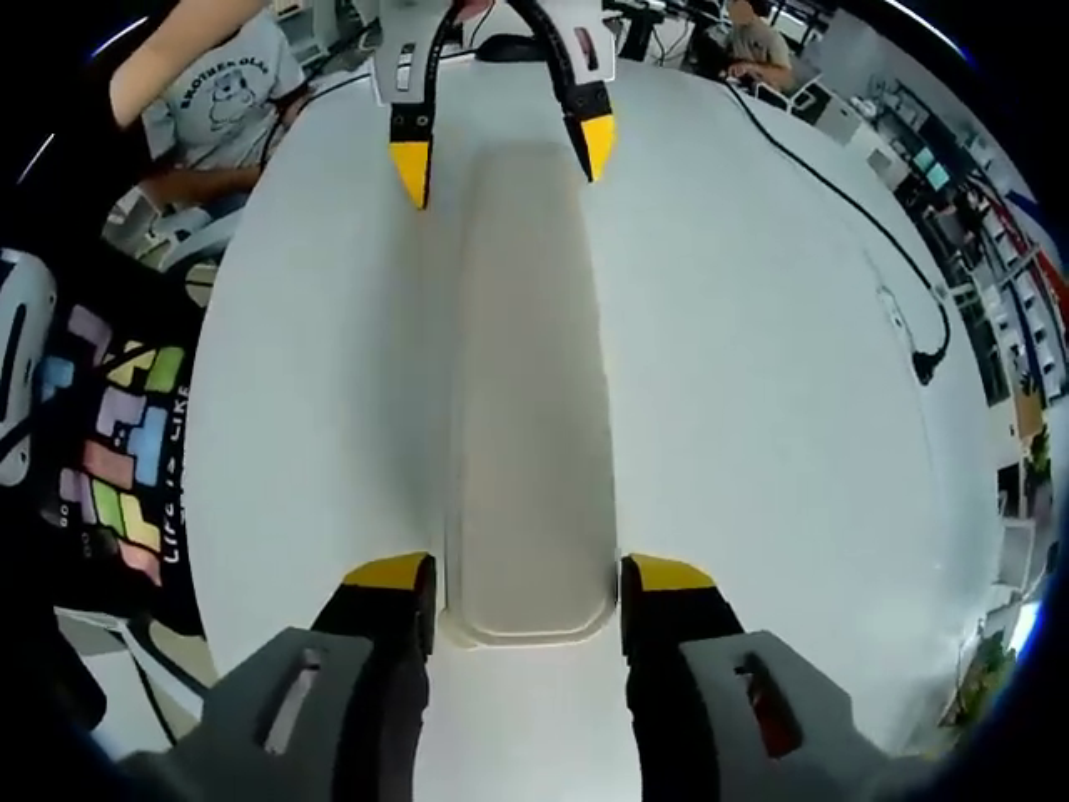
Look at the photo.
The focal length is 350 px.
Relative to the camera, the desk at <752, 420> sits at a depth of 15.3 centimetres.
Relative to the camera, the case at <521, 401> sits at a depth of 11.4 centimetres.
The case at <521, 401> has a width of 5.1 centimetres.
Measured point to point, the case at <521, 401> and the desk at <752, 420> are 12.2 centimetres apart.
